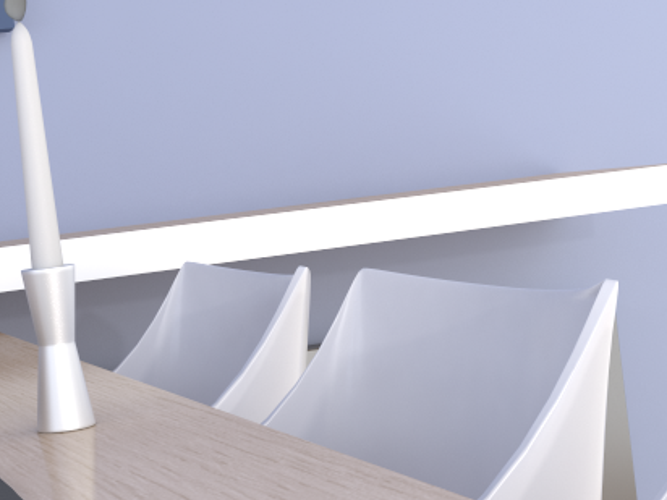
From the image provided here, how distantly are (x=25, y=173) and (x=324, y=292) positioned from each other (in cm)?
159

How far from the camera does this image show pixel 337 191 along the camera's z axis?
2.65 m

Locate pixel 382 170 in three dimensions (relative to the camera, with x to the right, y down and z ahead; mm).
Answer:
(90, -148, 2689)

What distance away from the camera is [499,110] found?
2.78 metres

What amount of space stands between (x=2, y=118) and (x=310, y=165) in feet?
1.87

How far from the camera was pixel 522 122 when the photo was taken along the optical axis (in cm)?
280

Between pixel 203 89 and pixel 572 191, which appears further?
pixel 203 89

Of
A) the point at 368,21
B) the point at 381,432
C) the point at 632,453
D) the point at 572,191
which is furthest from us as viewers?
the point at 632,453

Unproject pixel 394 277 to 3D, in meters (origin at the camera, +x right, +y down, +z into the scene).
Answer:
(0.06, 0.03, 1.39)

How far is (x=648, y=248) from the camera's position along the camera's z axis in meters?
2.91

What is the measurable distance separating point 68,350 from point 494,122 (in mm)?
1807

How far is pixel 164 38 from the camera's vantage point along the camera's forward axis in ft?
8.28

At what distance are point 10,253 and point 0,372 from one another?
49cm

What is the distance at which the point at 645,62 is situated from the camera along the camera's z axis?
2909 millimetres

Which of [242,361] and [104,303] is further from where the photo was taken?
[104,303]

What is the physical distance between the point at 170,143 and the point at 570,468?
163 centimetres

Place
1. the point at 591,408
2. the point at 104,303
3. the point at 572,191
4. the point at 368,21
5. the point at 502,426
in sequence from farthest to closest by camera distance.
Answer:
1. the point at 368,21
2. the point at 104,303
3. the point at 572,191
4. the point at 502,426
5. the point at 591,408

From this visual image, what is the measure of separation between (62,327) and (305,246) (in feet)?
3.54

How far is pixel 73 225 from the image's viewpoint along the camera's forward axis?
8.08ft

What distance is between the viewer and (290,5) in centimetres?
262

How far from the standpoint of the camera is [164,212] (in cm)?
253

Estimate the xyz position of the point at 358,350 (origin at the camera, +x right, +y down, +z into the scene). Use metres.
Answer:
(0.02, 0.10, 1.40)

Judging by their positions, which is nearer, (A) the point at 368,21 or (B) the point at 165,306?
(B) the point at 165,306
